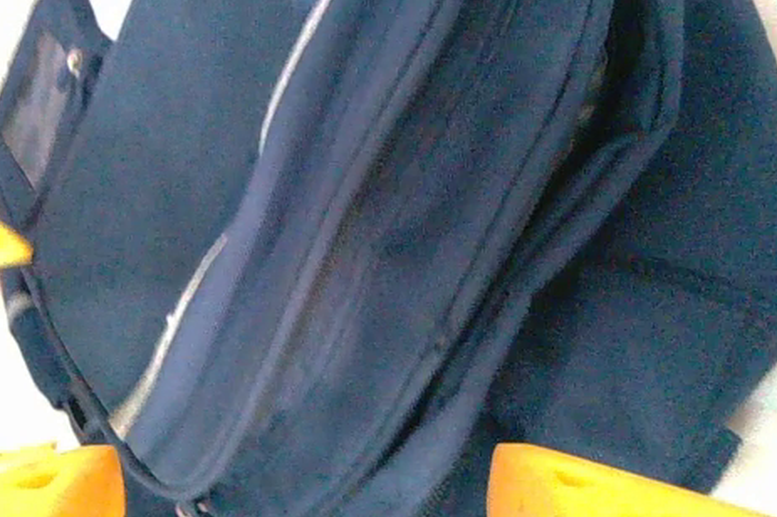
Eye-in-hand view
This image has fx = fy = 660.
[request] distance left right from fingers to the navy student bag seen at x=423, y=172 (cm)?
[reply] Probably 3.3 cm right.
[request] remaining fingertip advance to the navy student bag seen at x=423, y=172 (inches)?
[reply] Around 4.0 in forward.
